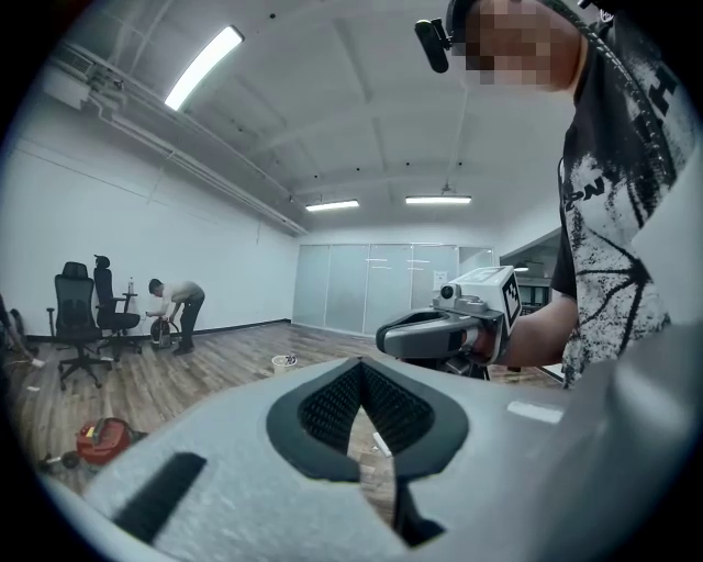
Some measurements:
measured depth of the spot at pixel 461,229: 367.6 cm.
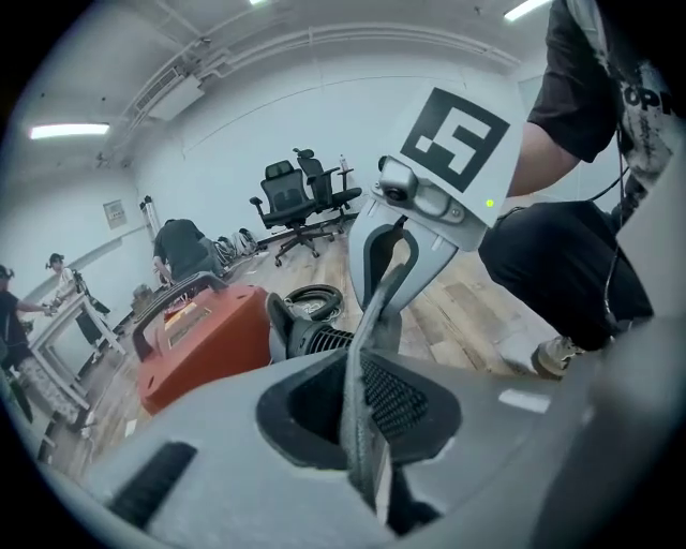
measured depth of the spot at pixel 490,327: 45.7 cm.
